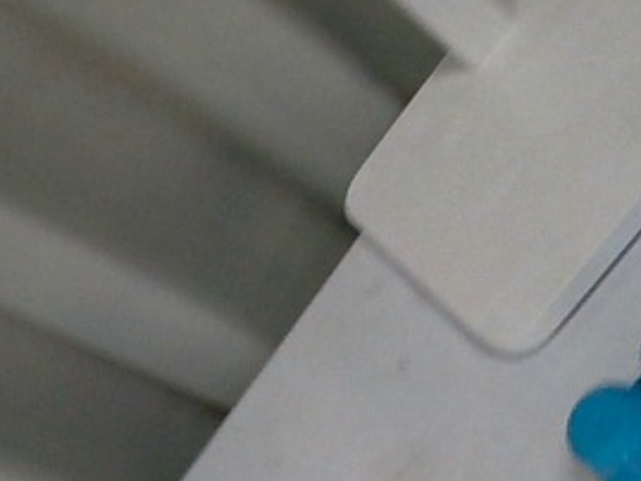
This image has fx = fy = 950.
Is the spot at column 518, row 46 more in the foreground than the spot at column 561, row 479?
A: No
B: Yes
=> A
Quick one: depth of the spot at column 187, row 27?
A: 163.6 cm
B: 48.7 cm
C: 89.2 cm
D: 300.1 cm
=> B
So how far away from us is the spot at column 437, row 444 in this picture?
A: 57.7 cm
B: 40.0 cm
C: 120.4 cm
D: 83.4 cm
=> B
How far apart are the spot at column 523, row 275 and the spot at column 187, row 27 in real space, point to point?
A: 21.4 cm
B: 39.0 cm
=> A
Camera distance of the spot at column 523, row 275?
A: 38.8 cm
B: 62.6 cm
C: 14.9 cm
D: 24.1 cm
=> A
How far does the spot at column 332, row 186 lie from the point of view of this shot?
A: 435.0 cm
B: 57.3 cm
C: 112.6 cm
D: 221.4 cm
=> B
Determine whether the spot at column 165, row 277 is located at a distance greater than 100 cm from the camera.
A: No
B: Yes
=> A
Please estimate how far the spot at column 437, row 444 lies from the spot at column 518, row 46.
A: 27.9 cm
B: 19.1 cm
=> B
